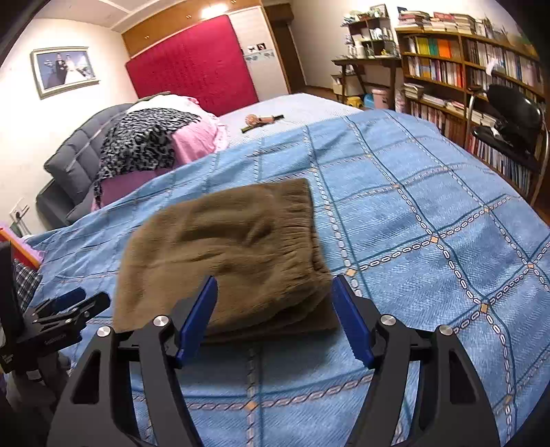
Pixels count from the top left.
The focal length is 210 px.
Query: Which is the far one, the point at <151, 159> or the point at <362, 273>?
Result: The point at <151, 159>.
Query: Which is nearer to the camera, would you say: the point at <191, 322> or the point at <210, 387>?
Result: The point at <191, 322>.
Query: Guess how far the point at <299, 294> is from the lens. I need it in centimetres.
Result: Approximately 16.7 cm.
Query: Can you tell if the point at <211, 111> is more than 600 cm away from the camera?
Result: Nope.
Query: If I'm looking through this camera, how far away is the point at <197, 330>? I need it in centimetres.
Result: Approximately 8.4 cm.
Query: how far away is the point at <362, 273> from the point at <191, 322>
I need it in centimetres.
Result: Approximately 21.2 cm.
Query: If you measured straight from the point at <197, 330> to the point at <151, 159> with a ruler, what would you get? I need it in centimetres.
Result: Approximately 102.5 cm.
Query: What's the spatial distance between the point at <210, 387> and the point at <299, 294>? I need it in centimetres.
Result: Approximately 15.2 cm.
